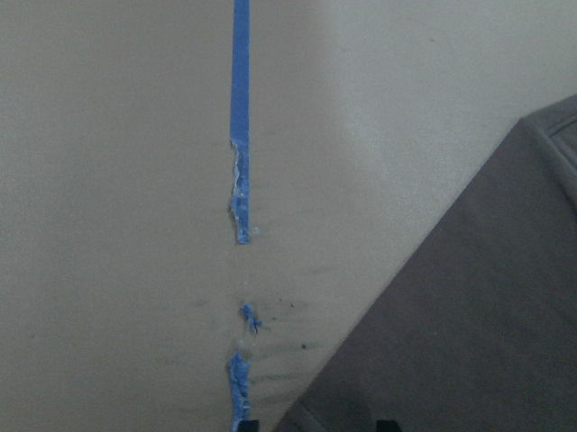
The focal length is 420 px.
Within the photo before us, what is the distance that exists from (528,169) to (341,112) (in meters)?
0.10

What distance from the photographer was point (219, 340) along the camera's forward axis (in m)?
0.17

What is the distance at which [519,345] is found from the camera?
7.09 inches

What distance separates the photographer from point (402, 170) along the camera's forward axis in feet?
0.72

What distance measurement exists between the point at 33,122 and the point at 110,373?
13.8 cm

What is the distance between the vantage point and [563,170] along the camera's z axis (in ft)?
0.74

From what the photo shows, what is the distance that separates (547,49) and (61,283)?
12.36 inches

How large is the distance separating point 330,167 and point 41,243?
14.0 cm

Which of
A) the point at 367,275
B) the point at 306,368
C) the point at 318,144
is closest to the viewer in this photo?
the point at 306,368

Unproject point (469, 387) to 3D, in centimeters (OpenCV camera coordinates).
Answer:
(7.3, 6.9, 17.1)

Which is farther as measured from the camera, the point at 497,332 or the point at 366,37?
the point at 366,37

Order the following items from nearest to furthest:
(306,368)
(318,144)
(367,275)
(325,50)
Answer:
(306,368) → (367,275) → (318,144) → (325,50)

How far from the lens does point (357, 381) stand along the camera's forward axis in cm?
16.9

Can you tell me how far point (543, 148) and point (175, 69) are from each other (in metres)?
0.21

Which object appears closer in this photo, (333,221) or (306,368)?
(306,368)

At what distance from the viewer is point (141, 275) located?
0.18 m

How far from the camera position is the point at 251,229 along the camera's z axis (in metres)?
0.20

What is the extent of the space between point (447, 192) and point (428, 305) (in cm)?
6.3

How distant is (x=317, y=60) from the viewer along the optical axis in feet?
0.83

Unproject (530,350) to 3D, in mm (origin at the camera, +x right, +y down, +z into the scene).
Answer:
(104, 57, 179)

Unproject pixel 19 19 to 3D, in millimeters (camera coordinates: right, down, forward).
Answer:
(-164, -121, 253)

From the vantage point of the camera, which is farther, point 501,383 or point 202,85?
point 202,85

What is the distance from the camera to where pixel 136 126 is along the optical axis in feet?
0.72
